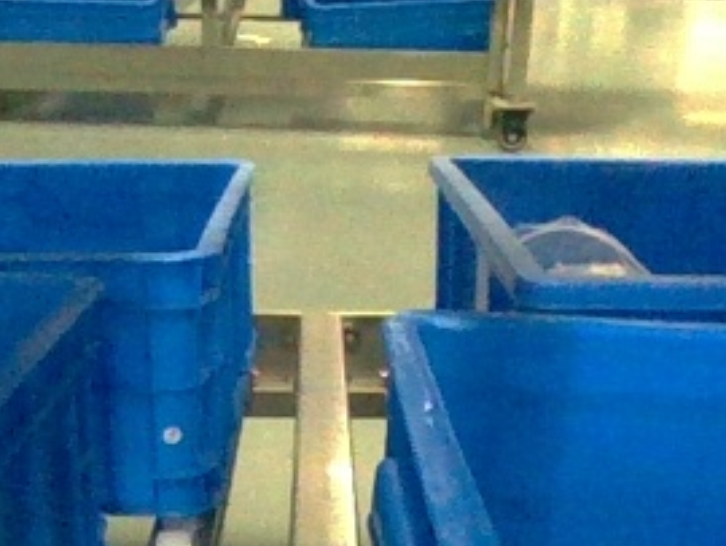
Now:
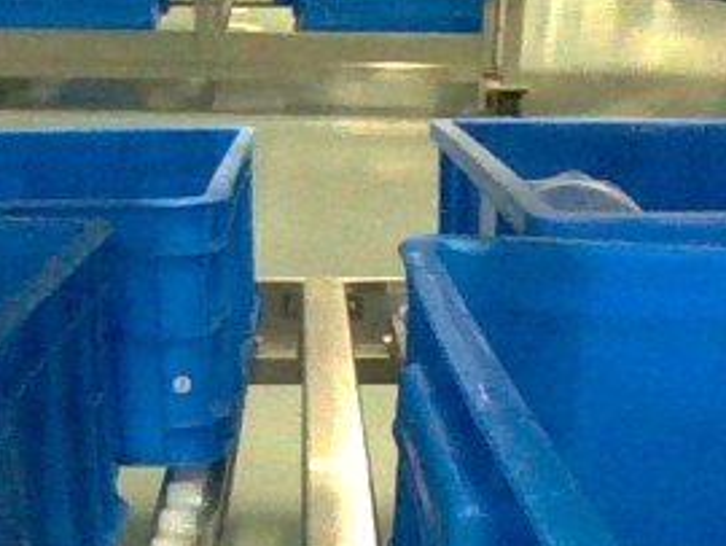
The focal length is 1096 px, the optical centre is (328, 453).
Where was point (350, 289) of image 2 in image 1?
[348, 322]
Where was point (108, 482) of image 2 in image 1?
[96, 537]
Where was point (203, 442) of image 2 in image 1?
[192, 493]
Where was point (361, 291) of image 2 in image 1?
[359, 325]
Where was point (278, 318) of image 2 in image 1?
[275, 350]
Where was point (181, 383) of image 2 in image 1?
[171, 434]
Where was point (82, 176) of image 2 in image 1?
[80, 209]
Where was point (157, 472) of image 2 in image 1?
[146, 522]
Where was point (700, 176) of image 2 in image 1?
[698, 215]
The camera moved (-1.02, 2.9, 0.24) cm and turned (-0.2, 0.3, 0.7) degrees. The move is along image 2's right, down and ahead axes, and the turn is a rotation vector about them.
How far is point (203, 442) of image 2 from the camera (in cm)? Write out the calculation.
In image 1: (192, 493)
Lens distortion: small
Without the rotation = (192, 493) rotated by (0.2, -0.3, -0.7) degrees = (187, 491)
Parallax in y = 491 - 442 = 49 px
Pixels from centre = 491 - 453 = 38 px
Depth = (focal length * move down - pixels from centre * move ahead) / parallax = (1096 * 2.9 - 38 * 0.24) / 49 = (3178.4 - 9.12) / 49 = 3169.28 / 49 = 64.7 cm
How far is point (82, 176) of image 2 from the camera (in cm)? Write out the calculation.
In image 1: (80, 209)
Lens distortion: small
Without the rotation = (80, 209) rotated by (0.2, -0.3, -0.7) degrees = (71, 208)
Parallax in y = 208 - 176 = 32 px
Pixels from centre = 208 - 453 = -245 px
Depth = (focal length * move down - pixels from centre * move ahead) / parallax = (1096 * 2.9 - (-245) * 0.24) / 32 = (3178.4 - (-58.8)) / 32 = 3237.2 / 32 = 101.2 cm
